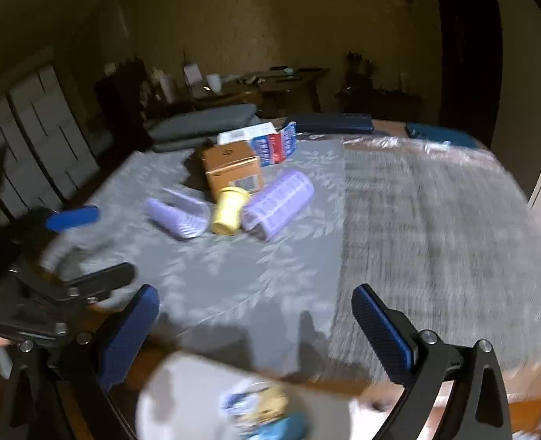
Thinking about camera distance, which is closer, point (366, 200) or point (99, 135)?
point (366, 200)

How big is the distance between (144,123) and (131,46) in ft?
3.54

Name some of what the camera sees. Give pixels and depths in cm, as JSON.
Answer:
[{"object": "white bin", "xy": [176, 418], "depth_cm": 11.2}]

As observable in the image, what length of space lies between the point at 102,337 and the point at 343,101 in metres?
1.71

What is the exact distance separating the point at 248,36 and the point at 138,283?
2089mm

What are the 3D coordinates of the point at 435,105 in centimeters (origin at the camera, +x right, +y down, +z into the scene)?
(121.2, -82.6, 127.1)

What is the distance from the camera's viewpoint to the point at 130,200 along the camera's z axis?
329 millimetres

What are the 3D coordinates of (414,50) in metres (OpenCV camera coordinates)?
(1.009, -1.161, 1.092)

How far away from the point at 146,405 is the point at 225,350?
0.261 ft

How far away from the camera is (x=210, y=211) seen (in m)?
0.27

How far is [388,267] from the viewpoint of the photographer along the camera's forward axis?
178mm

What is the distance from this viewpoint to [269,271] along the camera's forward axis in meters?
0.20

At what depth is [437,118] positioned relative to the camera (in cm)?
132.5

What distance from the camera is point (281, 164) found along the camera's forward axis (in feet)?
1.05

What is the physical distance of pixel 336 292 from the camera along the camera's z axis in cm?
17.2

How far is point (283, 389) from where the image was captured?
127 millimetres

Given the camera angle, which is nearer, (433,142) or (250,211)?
(250,211)
